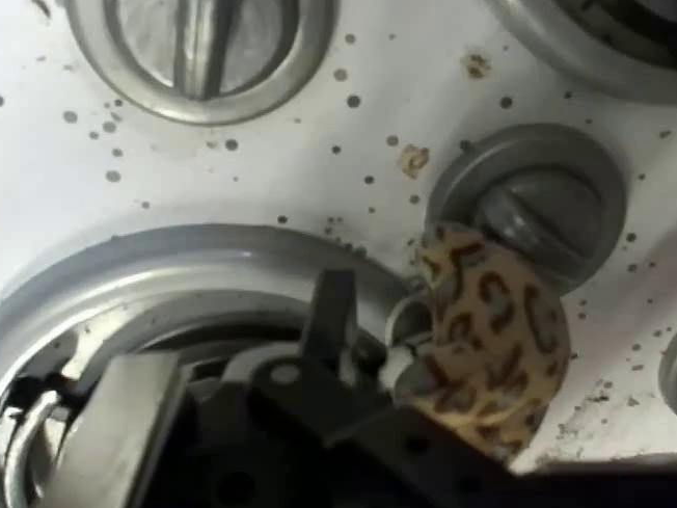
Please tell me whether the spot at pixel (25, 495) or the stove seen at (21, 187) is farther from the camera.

My answer is the spot at pixel (25, 495).

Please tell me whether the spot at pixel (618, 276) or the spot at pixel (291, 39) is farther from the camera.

My answer is the spot at pixel (618, 276).

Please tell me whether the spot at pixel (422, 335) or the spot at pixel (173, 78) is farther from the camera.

My answer is the spot at pixel (422, 335).

